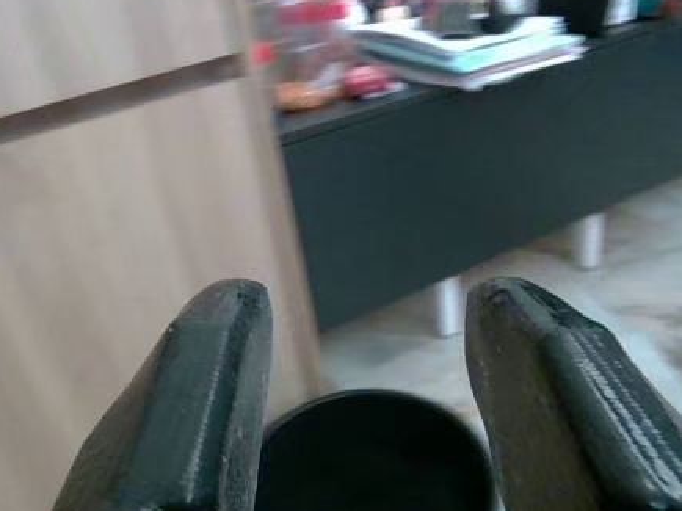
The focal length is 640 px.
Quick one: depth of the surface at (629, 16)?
43.8 inches.
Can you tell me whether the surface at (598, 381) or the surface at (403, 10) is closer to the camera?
The surface at (598, 381).
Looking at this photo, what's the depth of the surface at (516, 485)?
3.2 inches.
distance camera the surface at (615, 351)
2.9 inches.
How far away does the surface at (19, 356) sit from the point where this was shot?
24.3 inches.
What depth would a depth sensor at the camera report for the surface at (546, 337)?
3.0 inches.
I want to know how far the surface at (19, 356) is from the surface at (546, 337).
25.4 inches.
